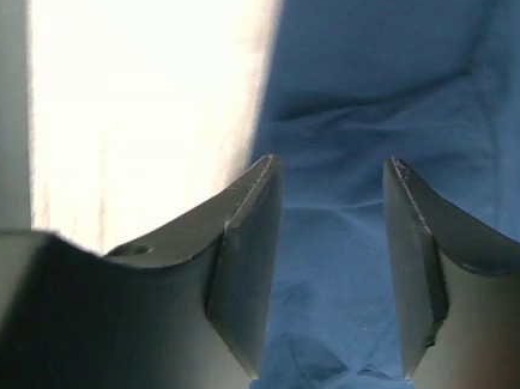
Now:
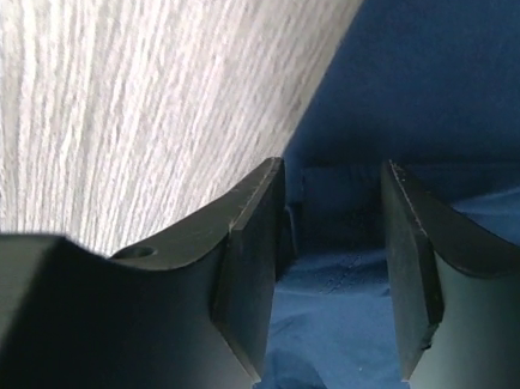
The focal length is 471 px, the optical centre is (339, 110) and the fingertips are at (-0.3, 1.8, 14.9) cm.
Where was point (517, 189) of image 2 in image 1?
[422, 109]
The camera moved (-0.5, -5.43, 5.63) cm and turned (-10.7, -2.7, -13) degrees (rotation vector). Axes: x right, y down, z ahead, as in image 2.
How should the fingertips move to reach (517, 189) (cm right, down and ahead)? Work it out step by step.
Match in image 1: (422, 109)
Lens distortion: small
Without the rotation = (422, 109) rotated by (10.7, 2.7, 13) degrees = (454, 42)
Disparity in y = 42 - 189 = -147 px
Pixels from centre = 42 - 110 = -68 px
Depth = (focal length * move down - pixels from centre * move ahead) / disparity = (471 * (-5.43) - (-68) * 5.63) / (-147) = (-2557.53 - (-382.84)) / (-147) = -2174.69 / (-147) = 14.8 cm
Right of the camera = (x - centre x) * depth / focal length = (517 - 339) * 14.8 / 471 = 5.6 cm
Down from the camera = (y - centre y) * depth / focal length = (189 - 110) * 14.8 / 471 = 2.5 cm
Offset = (right, down, depth) - fingertips = (5.6, 2.5, 14.8) - (-0.3, 1.8, 14.9) = (5.9, 0.7, -0.1) cm
Would the fingertips close on that exact spot? no
